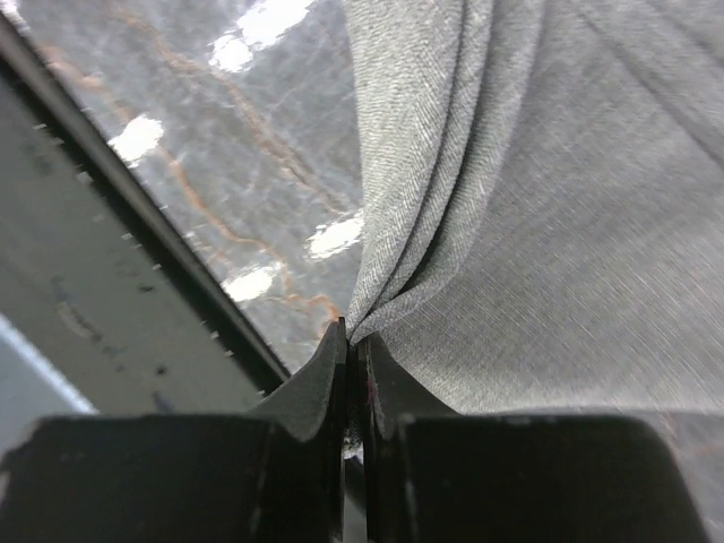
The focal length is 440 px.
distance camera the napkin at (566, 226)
~14.5 centimetres
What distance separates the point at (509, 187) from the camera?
~14.2 centimetres
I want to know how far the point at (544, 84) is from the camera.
~12.9 centimetres
